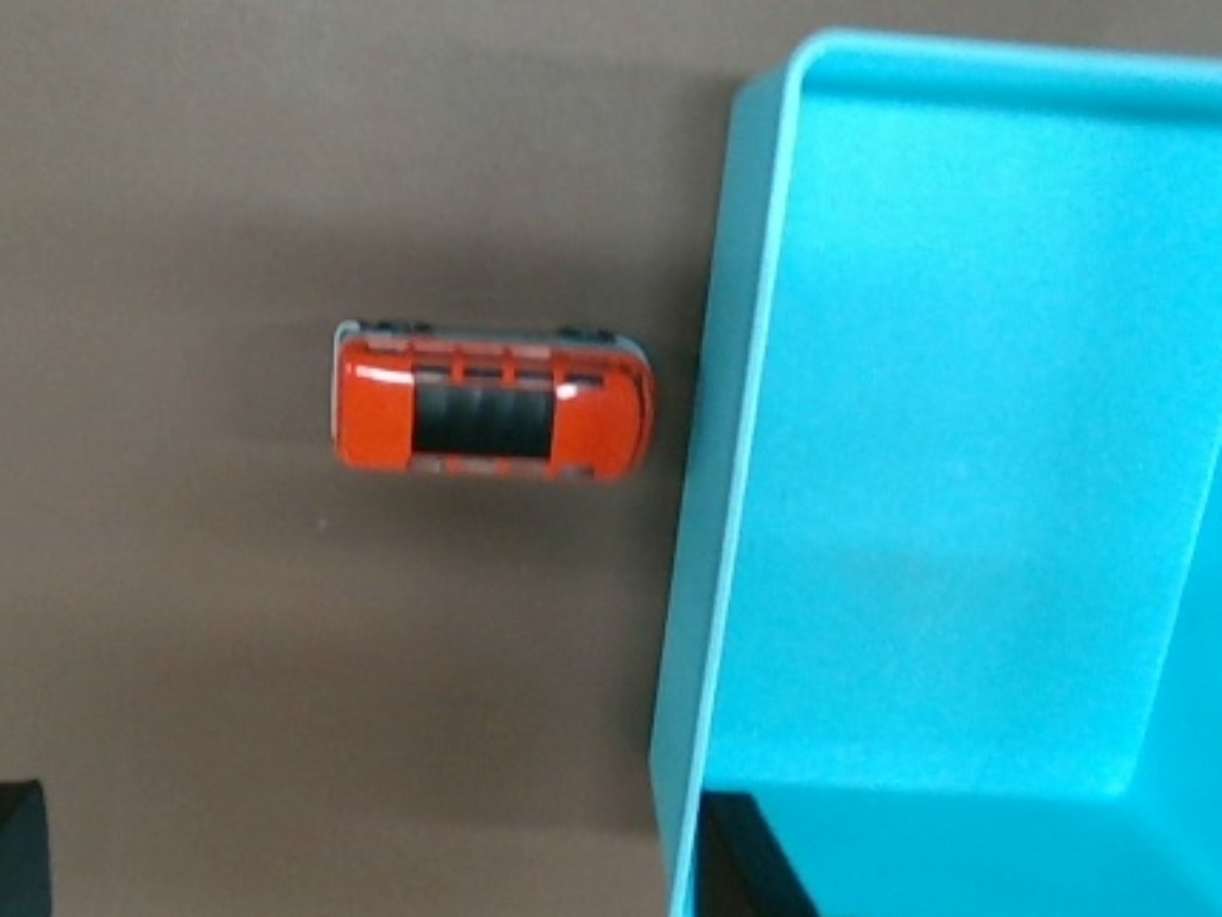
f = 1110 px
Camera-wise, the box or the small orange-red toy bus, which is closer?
The small orange-red toy bus
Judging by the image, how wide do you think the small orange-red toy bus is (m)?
0.050 m
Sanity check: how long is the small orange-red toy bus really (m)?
0.113 m
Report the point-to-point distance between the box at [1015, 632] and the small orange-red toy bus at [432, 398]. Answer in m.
0.282 m
